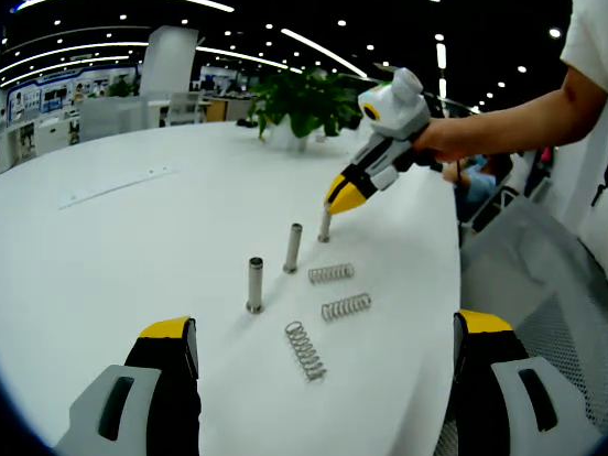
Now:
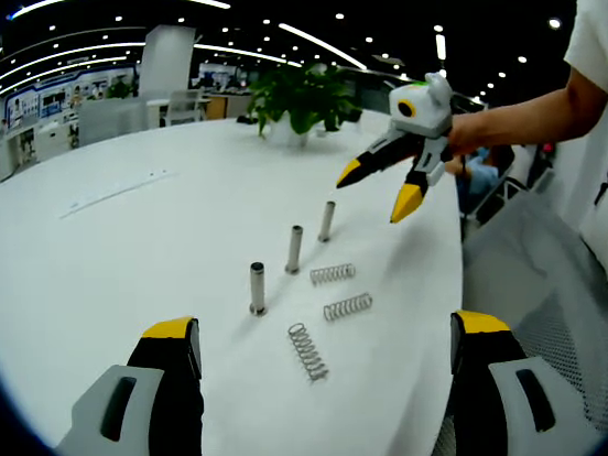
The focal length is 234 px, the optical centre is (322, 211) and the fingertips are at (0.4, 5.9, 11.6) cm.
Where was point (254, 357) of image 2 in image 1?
[253, 352]
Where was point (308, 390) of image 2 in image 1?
[306, 390]
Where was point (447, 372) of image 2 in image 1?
[449, 373]
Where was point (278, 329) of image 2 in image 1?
[275, 328]
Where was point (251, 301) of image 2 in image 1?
[248, 298]
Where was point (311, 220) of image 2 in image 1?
[310, 220]
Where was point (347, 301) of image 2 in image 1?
[345, 300]
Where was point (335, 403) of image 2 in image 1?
[333, 404]
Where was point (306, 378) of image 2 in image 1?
[303, 378]
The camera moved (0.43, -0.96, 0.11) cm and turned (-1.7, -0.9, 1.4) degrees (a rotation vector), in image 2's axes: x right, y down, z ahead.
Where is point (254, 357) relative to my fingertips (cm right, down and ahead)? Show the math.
Same point in image 1: (253, 352)
Lens distortion: too large to triangulate
Depth by eye ≈ 16.2 cm
Right of the camera ≈ -5.6 cm
Down from the camera ≈ 12.2 cm
From the fingertips = (right, down, depth) - fingertips = (-5.6, 12.2, 16.2) - (0.4, 5.9, 11.6) = (-6.0, 6.3, 4.6) cm
Is that point where the fingertips would close? no
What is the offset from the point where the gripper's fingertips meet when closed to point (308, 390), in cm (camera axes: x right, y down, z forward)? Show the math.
Same point in image 1: (306, 390)
Lens distortion: too large to triangulate
Depth by eye ≈ 14.4 cm
Right of the camera ≈ -1.1 cm
Down from the camera ≈ 14.1 cm
From the fingertips = (right, down, depth) - fingertips = (-1.1, 14.1, 14.4) - (0.4, 5.9, 11.6) = (-1.5, 8.2, 2.8) cm
Is that point where the fingertips would close? no
